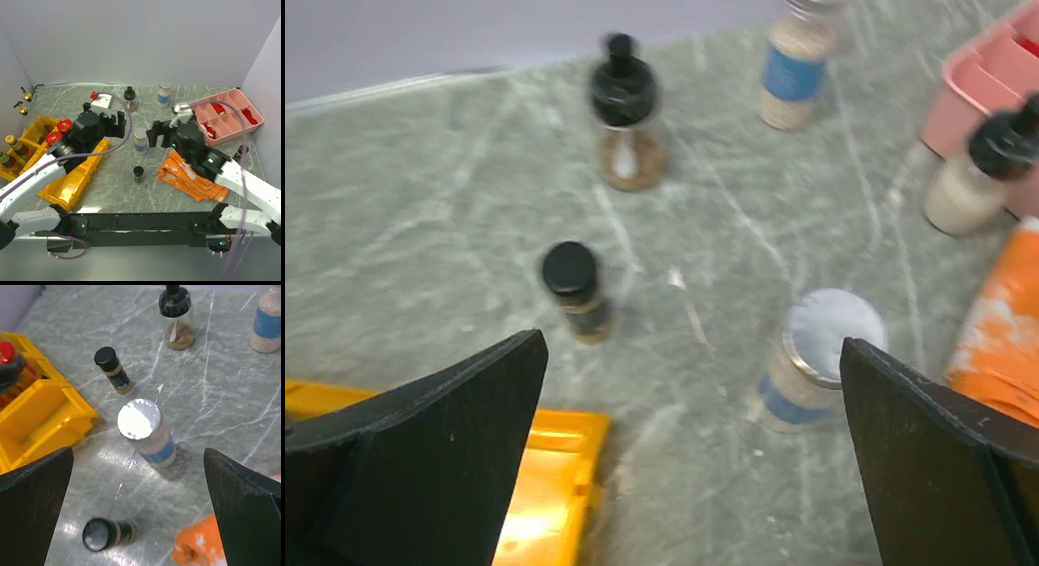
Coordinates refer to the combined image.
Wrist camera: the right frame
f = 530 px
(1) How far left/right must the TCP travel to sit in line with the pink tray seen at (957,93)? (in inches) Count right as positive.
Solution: 8.7
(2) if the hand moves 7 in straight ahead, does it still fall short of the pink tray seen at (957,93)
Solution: yes
